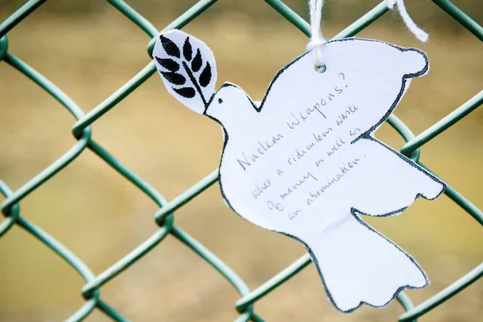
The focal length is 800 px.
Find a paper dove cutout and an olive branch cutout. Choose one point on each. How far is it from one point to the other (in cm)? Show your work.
Paper dove cutout: pixel (315, 155), depth ~ 34.0 cm
Olive branch cutout: pixel (186, 68), depth ~ 33.1 cm
Difference across the image ~ 6.5 cm
Depth difference = 34.0 - 33.1 = 0.9 cm
Distance = sqrt(difference across the image**2 + depth difference**2) = sqrt(6.5**2 + 0.9**2) = 6.6 cm
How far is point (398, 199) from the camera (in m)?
0.342
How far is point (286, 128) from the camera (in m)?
0.338
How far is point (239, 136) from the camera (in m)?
0.337
